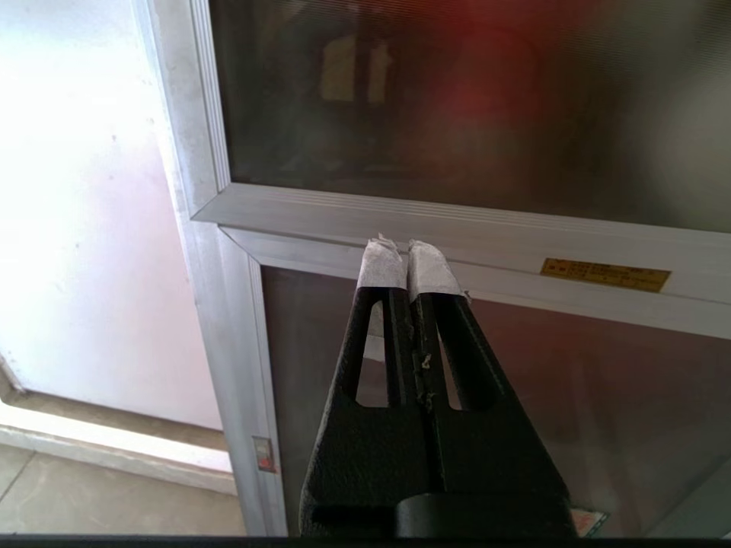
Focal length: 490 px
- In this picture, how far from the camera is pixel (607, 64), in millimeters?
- 286 millimeters.
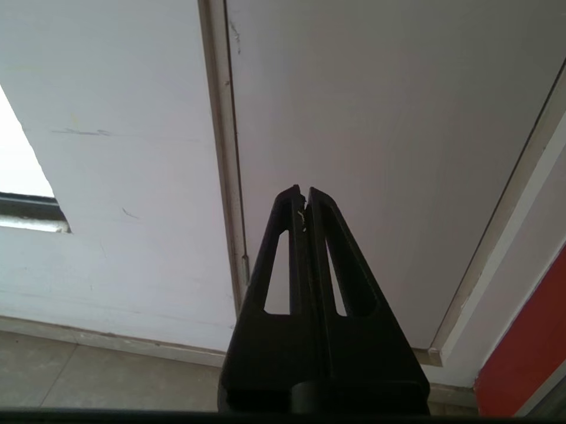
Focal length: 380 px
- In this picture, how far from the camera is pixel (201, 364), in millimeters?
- 1199 millimeters.
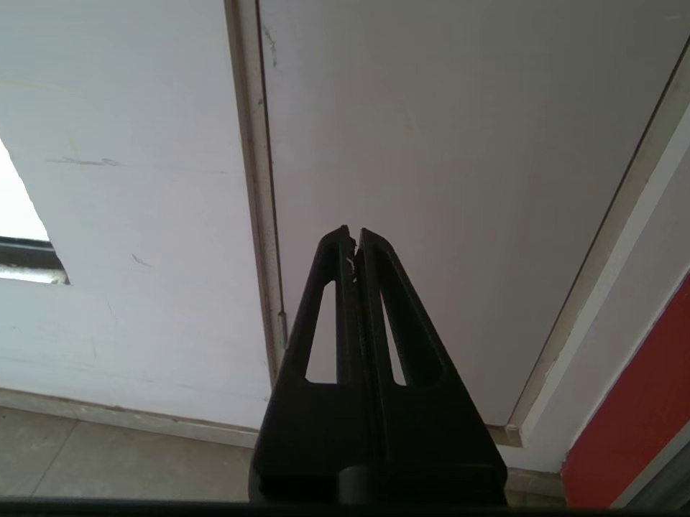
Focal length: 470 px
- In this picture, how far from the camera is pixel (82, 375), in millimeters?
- 1098 millimeters.
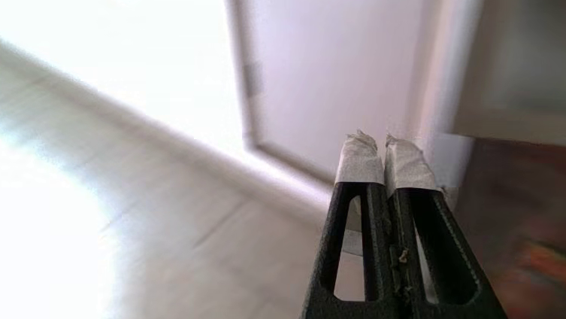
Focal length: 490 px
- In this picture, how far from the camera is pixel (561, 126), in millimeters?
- 432 millimeters.
